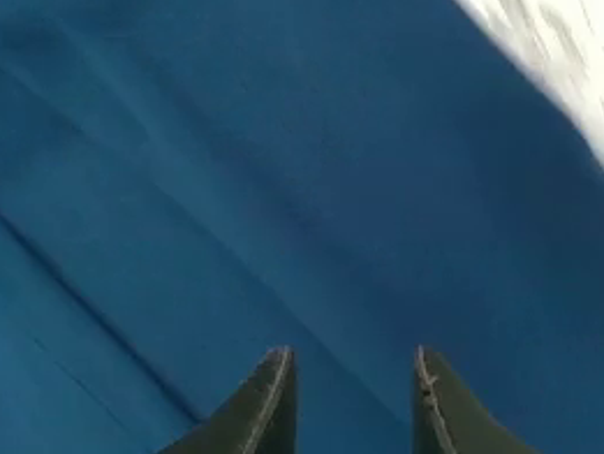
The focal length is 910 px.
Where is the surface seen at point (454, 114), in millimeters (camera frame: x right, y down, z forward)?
(39, -29, 233)

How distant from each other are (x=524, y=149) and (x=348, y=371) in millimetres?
78

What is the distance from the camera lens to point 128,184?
26.5 cm

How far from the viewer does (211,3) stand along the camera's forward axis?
24.6 cm

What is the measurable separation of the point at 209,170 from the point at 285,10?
0.157 feet

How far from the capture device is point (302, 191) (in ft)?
0.804

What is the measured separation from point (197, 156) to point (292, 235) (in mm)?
34

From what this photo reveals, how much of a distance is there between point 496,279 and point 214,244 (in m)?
0.080

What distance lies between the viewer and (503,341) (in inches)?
9.33

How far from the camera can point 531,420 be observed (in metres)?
0.238

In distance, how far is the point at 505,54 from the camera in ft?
0.749

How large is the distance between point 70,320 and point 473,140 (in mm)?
131

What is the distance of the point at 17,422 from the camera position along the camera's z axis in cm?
28.6

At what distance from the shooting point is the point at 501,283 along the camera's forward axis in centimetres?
23.5

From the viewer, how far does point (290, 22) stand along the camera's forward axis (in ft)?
0.791

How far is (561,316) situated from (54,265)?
0.486ft

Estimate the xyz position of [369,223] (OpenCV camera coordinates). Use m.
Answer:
(0.018, -0.001, 0.242)

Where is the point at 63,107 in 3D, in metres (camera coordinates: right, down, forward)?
(-0.068, -0.034, 0.266)
